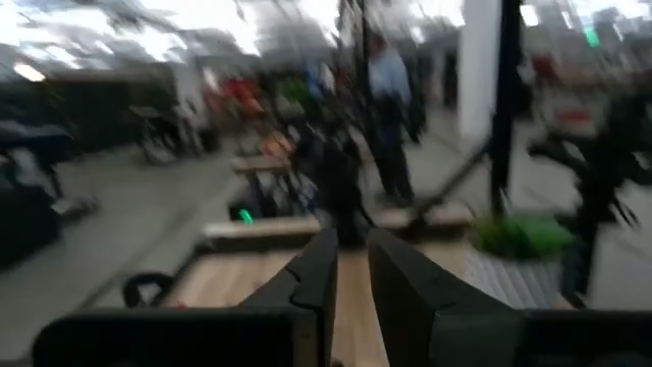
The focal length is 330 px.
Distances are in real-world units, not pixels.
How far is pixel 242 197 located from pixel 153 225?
5.402 feet

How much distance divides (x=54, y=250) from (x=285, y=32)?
3.626m

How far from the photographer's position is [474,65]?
12.510ft

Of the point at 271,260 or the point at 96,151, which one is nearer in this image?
the point at 271,260

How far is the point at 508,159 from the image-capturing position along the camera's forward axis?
0.638m

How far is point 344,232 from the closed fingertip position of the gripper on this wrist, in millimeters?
686

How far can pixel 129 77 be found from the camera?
15.343 feet

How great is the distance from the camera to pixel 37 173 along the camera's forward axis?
11.000 ft

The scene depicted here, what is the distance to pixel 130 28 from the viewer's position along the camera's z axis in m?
4.516

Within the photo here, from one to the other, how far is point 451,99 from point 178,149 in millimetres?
4029

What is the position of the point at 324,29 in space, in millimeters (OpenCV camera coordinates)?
(-54, -2129, 4438)

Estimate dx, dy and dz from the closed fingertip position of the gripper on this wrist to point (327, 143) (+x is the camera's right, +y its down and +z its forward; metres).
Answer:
(-0.012, -0.106, 0.549)

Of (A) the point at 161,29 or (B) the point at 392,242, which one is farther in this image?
(A) the point at 161,29

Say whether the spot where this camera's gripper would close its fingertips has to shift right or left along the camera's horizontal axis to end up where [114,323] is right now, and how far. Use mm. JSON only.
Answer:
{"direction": "left", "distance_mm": 33}

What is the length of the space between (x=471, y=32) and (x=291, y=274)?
436.7 cm

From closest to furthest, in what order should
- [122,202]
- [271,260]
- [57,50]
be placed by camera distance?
[271,260], [122,202], [57,50]

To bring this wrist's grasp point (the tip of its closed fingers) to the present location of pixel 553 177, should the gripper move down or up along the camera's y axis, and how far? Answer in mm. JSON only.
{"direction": "up", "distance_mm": 100}

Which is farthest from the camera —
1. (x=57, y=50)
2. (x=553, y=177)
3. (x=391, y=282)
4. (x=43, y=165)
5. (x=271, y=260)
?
(x=57, y=50)

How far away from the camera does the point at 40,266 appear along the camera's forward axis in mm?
2636

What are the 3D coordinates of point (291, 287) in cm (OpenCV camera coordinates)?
(-0.7, 2.0, 6.5)

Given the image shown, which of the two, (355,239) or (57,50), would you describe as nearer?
(355,239)

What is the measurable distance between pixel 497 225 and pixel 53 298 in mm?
2798

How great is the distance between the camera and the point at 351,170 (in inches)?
25.96

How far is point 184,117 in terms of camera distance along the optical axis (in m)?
4.935

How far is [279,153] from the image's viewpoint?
1952 millimetres

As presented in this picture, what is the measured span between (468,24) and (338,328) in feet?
13.452

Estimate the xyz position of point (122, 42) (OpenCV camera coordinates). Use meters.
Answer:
(-2.866, -2.013, 4.548)
